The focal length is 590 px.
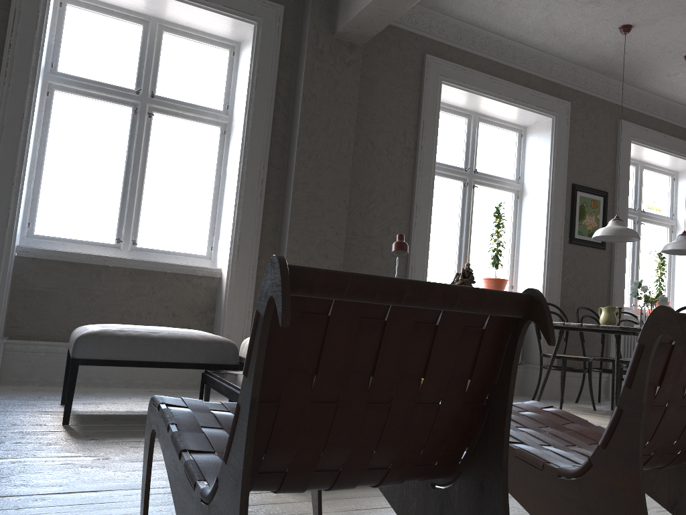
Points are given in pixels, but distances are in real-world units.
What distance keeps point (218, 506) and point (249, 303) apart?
137 inches

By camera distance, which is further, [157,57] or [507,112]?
[507,112]

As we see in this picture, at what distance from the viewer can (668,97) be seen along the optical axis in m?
6.51

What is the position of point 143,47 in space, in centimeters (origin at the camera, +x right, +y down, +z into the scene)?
(-171, -159, 451)

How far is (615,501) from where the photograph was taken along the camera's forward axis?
4.22 feet

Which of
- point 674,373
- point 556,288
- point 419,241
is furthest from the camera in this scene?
point 556,288

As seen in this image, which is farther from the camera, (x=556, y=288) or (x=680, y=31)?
(x=556, y=288)

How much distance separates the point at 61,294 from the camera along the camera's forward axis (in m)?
4.02

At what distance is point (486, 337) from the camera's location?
3.60 feet

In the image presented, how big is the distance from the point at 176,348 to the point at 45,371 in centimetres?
145

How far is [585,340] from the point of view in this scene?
19.8 feet

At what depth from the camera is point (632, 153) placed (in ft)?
22.4

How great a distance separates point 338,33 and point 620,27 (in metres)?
2.48

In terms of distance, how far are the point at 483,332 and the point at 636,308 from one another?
656cm

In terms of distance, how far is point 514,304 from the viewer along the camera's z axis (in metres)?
1.05

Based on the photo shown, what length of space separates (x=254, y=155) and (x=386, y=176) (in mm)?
1156

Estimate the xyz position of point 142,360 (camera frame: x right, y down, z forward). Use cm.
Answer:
(-115, 52, 301)

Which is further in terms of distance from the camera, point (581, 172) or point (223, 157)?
point (581, 172)

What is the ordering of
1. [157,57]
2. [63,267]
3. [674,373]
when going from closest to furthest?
[674,373], [63,267], [157,57]

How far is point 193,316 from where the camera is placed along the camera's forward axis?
14.5 ft

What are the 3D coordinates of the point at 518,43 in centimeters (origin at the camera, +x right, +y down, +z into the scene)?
(141, -200, 556)

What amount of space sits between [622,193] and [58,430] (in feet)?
18.7

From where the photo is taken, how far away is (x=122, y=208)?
4389mm
